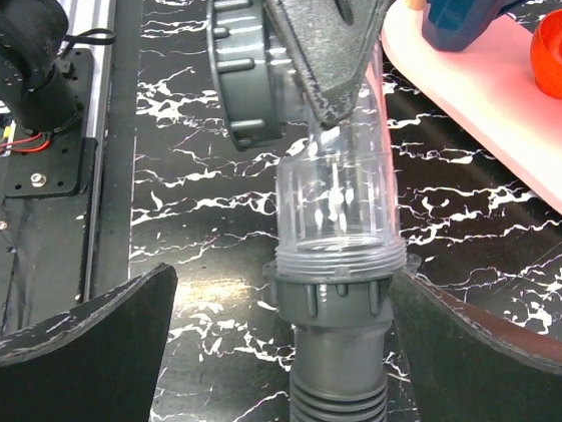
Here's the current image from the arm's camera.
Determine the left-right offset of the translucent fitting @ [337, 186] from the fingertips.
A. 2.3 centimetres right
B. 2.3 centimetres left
A

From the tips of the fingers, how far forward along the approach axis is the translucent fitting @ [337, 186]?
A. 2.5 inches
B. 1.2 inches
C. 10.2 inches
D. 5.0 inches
B

